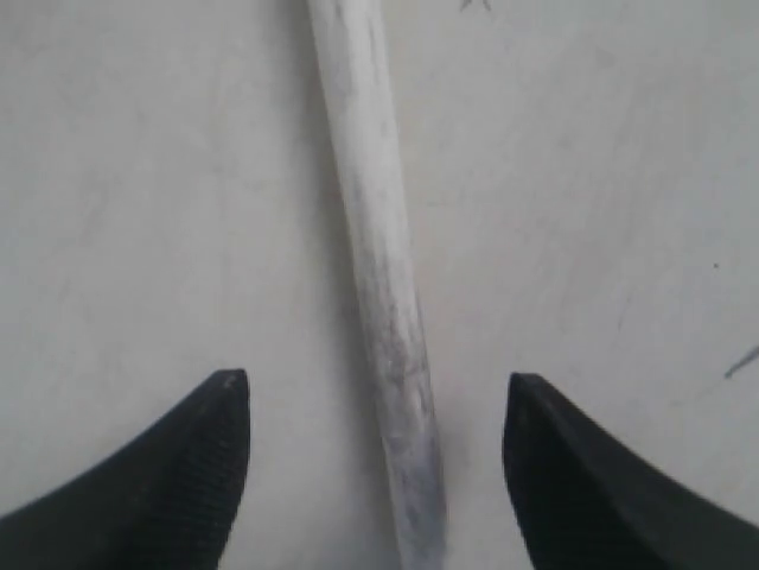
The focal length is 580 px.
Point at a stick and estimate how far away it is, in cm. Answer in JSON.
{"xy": [349, 30], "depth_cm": 12.5}
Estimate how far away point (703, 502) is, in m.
0.075
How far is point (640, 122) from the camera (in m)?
0.128
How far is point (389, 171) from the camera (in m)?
0.133
